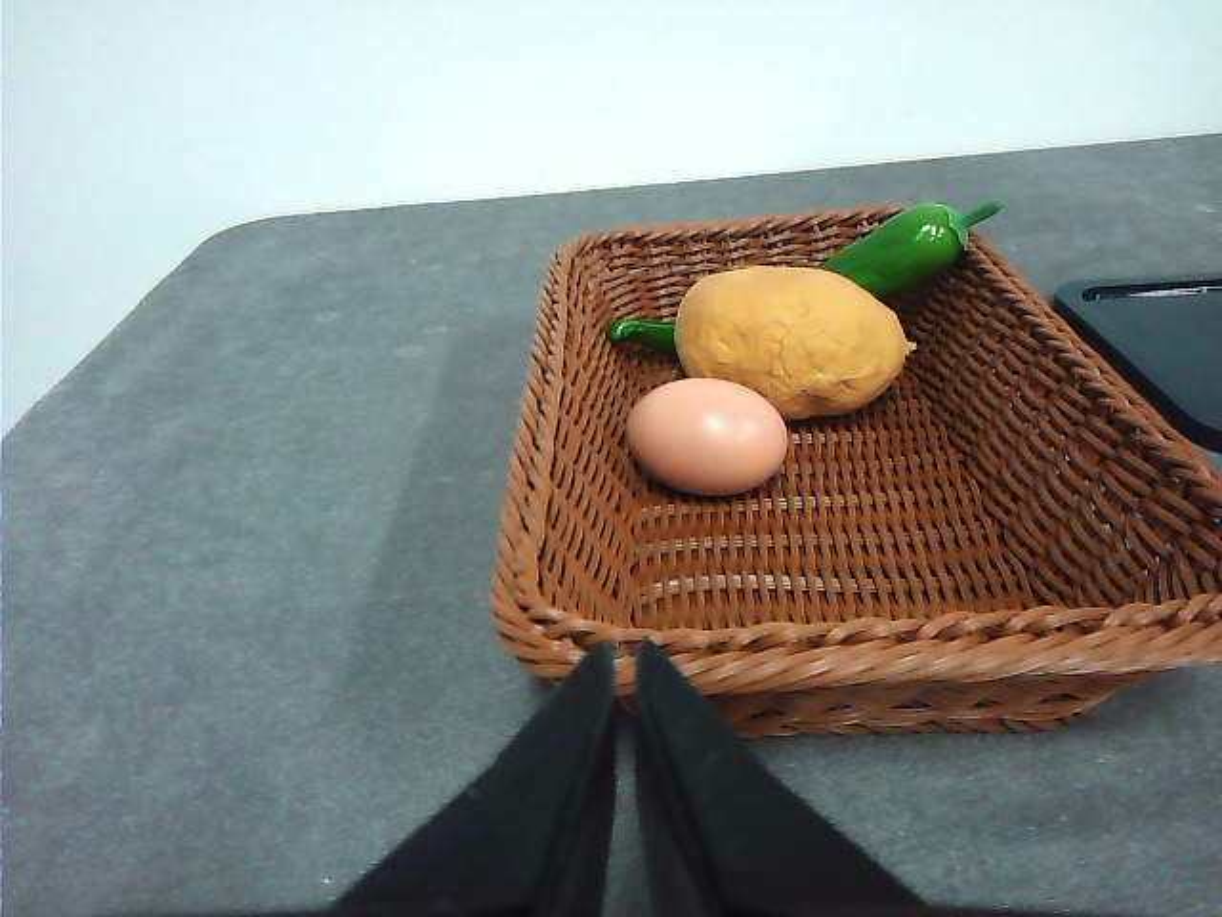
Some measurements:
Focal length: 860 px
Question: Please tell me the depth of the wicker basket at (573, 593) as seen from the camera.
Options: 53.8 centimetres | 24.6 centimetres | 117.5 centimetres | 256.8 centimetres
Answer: 24.6 centimetres

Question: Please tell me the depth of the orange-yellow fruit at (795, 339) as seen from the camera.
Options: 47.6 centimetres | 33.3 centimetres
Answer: 33.3 centimetres

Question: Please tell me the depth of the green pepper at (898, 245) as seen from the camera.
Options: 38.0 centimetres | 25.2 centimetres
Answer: 38.0 centimetres

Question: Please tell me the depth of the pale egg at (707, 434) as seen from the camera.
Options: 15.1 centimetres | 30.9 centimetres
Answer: 30.9 centimetres

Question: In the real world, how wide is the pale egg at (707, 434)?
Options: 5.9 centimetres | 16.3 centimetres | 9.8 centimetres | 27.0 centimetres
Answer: 5.9 centimetres

